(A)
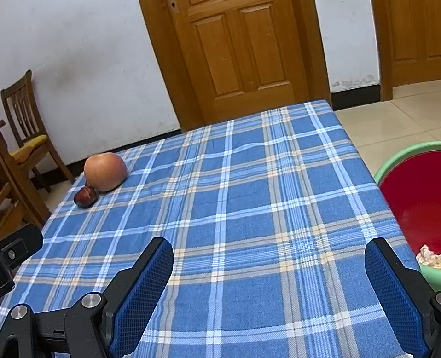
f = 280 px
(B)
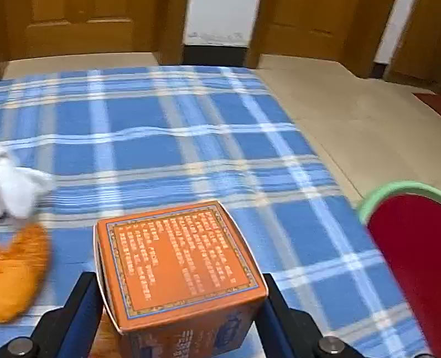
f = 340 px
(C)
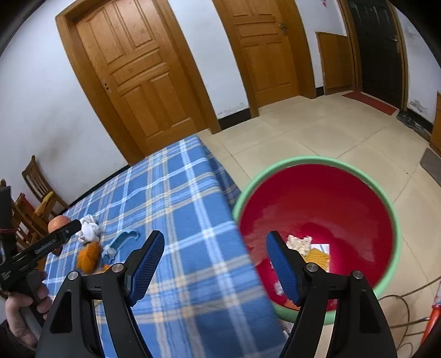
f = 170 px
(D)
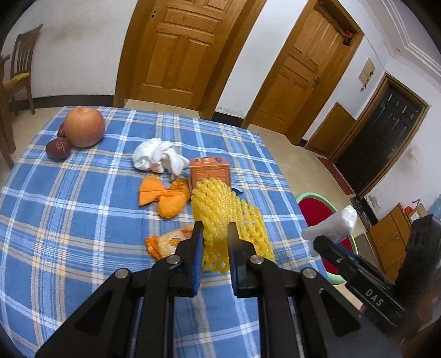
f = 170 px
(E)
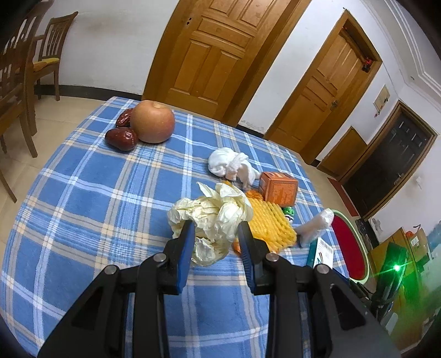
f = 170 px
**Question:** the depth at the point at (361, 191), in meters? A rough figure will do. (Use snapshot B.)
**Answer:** 1.2

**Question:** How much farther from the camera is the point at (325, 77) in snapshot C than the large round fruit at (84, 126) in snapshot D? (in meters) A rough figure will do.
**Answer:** 1.3

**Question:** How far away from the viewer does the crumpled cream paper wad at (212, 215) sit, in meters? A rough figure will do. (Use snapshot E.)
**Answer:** 0.1

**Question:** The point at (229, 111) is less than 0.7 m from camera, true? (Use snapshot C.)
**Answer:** No

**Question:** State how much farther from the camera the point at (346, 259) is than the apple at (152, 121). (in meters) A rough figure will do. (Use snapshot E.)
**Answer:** 0.2

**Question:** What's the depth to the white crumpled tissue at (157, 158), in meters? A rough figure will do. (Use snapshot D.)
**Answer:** 0.2

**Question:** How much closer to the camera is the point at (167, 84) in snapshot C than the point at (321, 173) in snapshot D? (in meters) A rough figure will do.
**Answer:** 0.6

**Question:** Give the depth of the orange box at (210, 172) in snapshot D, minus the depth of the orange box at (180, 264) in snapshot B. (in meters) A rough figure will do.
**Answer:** 0.1

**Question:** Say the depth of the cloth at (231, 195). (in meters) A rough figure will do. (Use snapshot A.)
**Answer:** 0.4

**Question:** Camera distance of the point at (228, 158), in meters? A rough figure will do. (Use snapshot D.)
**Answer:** 0.3

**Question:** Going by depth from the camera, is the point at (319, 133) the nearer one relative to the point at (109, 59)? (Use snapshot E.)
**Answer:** No

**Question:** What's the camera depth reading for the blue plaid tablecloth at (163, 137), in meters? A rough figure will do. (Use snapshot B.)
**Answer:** 0.3

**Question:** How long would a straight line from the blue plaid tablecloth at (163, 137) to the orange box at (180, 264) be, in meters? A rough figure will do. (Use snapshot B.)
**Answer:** 0.2

